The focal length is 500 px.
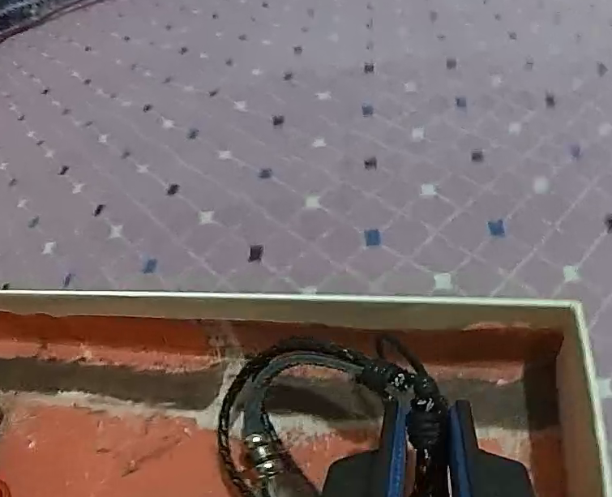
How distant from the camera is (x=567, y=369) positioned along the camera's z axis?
135 mm

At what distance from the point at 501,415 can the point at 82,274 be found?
0.686 feet

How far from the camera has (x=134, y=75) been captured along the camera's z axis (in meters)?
0.411

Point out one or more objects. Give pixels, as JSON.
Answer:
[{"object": "black bracelet", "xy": [259, 420]}]

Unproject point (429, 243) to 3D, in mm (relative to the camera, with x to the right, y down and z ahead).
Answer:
(51, -2, 206)

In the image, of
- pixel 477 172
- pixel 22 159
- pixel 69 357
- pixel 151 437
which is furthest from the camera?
pixel 22 159

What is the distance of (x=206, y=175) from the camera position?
0.886 feet

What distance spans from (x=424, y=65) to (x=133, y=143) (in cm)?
20.0

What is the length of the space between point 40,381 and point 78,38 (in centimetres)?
51.4

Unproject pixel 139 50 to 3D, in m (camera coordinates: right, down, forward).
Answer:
(-0.174, -0.196, 0.456)

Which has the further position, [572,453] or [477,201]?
[477,201]

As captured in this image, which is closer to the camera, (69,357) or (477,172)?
(69,357)

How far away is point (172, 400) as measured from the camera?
17.9cm

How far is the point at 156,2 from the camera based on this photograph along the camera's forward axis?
1.903ft

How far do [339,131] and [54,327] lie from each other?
17.7 cm

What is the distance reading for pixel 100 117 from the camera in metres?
0.366

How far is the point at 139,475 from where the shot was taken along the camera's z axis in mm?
161

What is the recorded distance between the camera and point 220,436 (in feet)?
0.522
